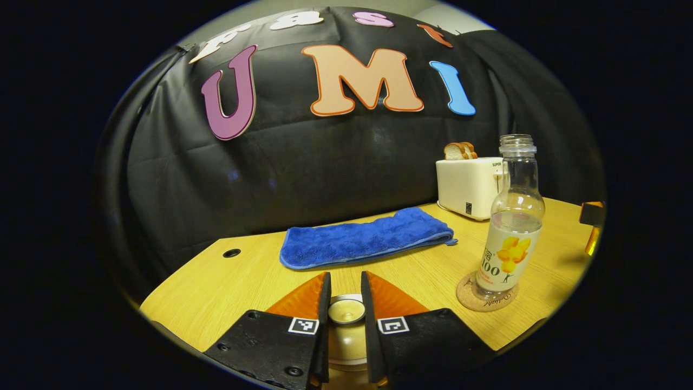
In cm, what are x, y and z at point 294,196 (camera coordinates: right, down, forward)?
(-14.4, -0.9, 46.8)

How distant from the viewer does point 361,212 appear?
1.663 ft

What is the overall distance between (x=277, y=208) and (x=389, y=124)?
41.9 cm

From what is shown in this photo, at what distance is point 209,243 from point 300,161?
46.3 cm

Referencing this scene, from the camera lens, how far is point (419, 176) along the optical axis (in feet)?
1.606

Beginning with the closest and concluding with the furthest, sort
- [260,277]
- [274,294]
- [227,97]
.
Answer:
[274,294] < [260,277] < [227,97]

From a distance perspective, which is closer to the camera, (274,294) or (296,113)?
(274,294)

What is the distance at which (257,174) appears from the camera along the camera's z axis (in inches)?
17.21

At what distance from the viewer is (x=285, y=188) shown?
0.458m

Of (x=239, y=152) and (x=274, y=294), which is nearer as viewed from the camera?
(x=274, y=294)

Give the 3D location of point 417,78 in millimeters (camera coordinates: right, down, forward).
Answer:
(236, -450, 402)

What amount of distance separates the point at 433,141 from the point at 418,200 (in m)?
0.221

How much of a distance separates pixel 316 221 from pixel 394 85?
1.743 ft

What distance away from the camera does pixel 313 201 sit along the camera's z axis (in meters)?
0.479

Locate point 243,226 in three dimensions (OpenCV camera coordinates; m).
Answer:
(-0.323, 0.097, 0.472)

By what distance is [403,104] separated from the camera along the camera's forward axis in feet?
1.384

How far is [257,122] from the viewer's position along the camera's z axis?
393mm

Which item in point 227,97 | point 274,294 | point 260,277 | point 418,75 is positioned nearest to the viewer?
point 274,294

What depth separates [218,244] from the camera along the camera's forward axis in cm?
42.5

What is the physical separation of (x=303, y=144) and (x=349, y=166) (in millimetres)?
141

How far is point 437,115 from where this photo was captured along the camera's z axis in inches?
17.33

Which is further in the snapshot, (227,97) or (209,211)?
(209,211)

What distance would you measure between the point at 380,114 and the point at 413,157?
17.2cm
